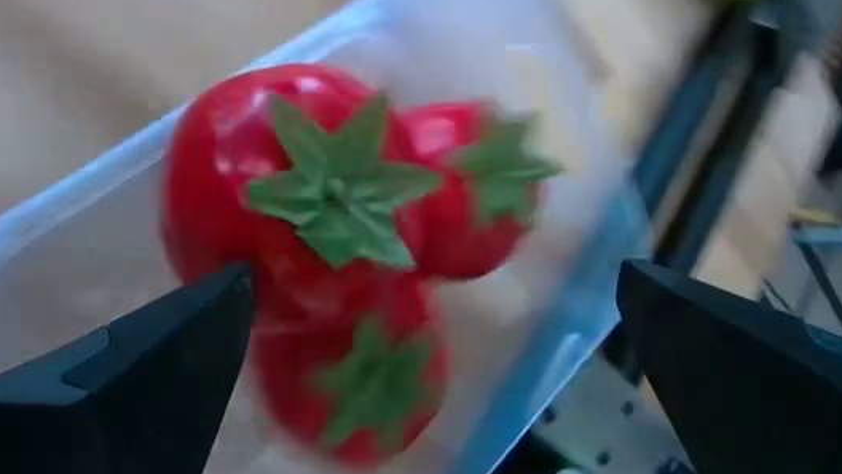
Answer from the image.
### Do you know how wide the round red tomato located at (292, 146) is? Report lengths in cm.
6.9

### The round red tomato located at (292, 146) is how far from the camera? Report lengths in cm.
12.8

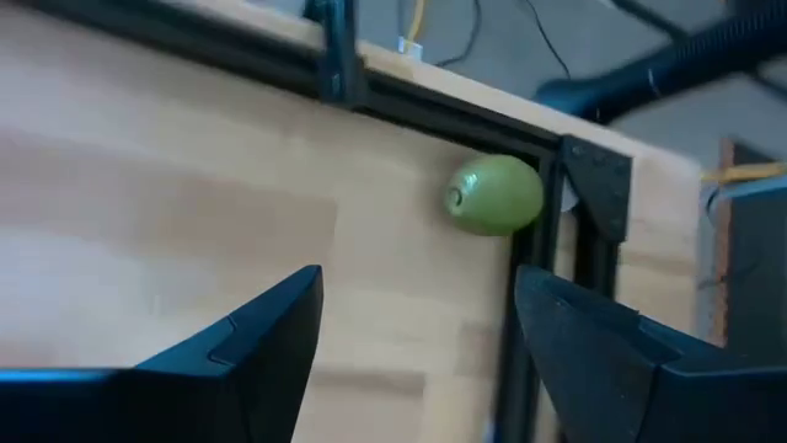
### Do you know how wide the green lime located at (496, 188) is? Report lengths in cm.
6.0

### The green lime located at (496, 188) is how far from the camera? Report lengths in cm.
22.4

